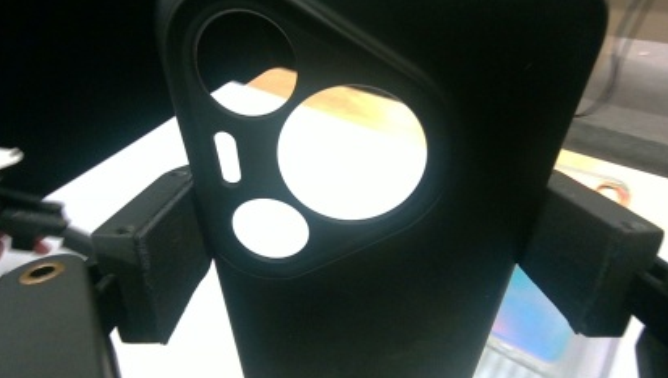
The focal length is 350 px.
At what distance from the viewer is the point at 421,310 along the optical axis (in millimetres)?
90

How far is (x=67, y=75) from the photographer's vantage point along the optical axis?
0.723 m

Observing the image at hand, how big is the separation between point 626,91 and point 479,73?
1.708m

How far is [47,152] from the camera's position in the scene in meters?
0.735

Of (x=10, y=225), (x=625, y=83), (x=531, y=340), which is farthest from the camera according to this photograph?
(x=625, y=83)

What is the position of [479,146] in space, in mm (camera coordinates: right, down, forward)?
(30, -9, 72)

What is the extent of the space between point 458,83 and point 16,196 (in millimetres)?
401

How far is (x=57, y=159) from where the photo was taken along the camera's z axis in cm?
74.5

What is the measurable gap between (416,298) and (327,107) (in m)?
0.541

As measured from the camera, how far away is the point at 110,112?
2.640 ft

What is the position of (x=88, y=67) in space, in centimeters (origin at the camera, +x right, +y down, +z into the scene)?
(-52.8, -26.3, 74.6)

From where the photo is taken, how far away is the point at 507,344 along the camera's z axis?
0.275 m

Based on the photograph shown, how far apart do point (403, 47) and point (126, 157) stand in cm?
60.2

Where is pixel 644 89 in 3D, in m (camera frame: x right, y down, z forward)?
(1.160, -0.372, 1.306)

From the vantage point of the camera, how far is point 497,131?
0.231 ft

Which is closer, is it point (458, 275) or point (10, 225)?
point (458, 275)

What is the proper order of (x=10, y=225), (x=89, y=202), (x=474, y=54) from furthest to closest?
(x=89, y=202) → (x=10, y=225) → (x=474, y=54)

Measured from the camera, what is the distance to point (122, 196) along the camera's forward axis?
1.615 feet

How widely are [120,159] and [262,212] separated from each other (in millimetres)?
312

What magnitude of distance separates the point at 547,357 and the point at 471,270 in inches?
9.64

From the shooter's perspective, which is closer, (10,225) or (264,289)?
(264,289)

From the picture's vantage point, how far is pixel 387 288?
87 millimetres

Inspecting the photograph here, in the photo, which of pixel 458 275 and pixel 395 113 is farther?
pixel 395 113
